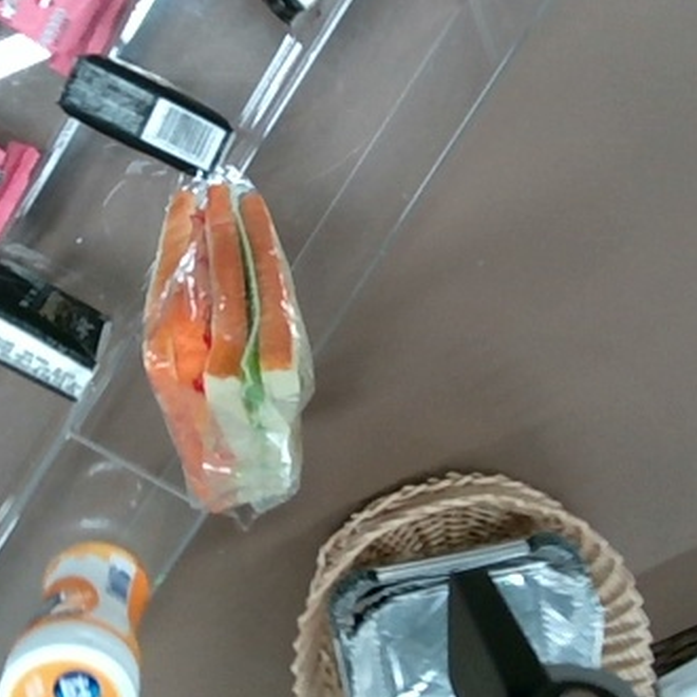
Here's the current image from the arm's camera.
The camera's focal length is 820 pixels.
Seen by the camera, which item is not farther left, the sandwich or the orange-lidded cup?
The sandwich.

When the wrist drifts right in the image from above the orange-lidded cup, is it going toward or away from the sandwich?
Toward.

